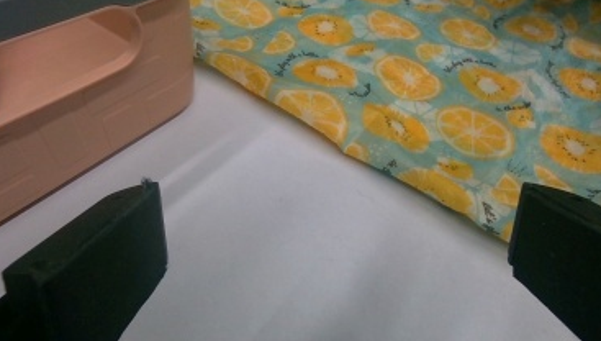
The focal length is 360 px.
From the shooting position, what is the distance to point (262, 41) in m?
0.271

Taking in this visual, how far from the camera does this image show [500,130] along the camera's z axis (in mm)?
235

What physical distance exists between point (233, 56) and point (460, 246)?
0.180 meters

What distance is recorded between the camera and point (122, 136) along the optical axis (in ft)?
0.603

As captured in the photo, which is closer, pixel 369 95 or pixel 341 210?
pixel 341 210

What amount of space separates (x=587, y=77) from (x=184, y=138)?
325mm

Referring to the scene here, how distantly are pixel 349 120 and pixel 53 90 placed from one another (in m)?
0.144

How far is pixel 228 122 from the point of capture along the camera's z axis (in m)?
0.216

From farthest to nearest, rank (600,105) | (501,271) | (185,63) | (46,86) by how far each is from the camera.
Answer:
1. (600,105)
2. (46,86)
3. (185,63)
4. (501,271)

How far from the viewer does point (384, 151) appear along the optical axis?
19.6 cm

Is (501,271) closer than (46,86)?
Yes

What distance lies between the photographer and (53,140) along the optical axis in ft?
0.498

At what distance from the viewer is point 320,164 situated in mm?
202

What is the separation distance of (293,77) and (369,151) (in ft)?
0.249

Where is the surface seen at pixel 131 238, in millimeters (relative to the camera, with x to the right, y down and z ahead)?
(-34, 14, 72)

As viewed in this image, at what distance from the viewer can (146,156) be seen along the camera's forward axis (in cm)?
19.3

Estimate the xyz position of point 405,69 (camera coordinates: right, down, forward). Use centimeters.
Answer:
(8.1, -7.7, 27.2)
